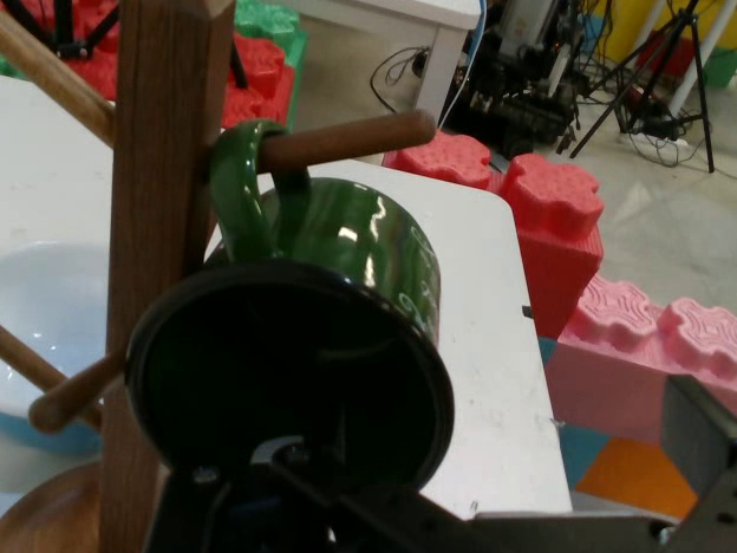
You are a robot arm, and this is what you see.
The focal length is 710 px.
depth check: point (x=687, y=199) beyond point (x=377, y=311)? yes
distance camera point (x=628, y=156)
Round it. ~2.4 meters
What depth would a depth sensor at the camera report for the peg at pixel (x=345, y=142)? Round it. ~0.2 meters
